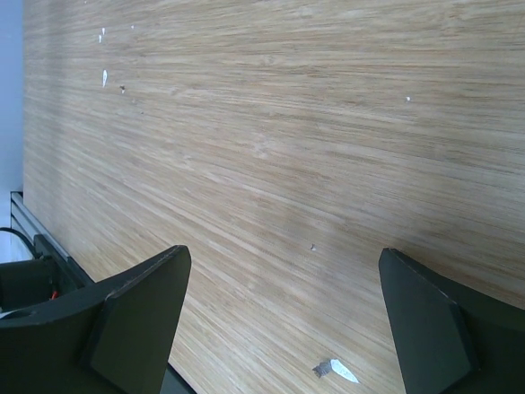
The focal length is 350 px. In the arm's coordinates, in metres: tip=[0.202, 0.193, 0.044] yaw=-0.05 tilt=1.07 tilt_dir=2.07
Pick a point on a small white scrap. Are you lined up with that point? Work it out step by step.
Small white scrap: at (337, 367)
Spot straight below the gripper: (329, 250)
Error right in the picture ≈ 0.004 m
Error up in the picture ≈ -0.058 m
Picture right, in the arm's axes = (cos(yaw), sin(yaw)) = (cos(-0.05), sin(-0.05)) = (0.999, -0.050)
Picture up, in the arm's axes = (-sin(yaw), cos(yaw)) = (0.050, 0.999)
Move = error right × picture right + error up × picture up = 0.004 × (0.999, -0.050) + (-0.058) × (0.050, 0.999) = (0.001, -0.058) m
Goal = tip + move = (0.202, 0.193) + (0.001, -0.058) = (0.203, 0.135) m
Distance to move = √(0.001² + (-0.058)²) = 0.058 m
Lined up (within 0.02 m)? 0.058 ≥ 0.02, so no
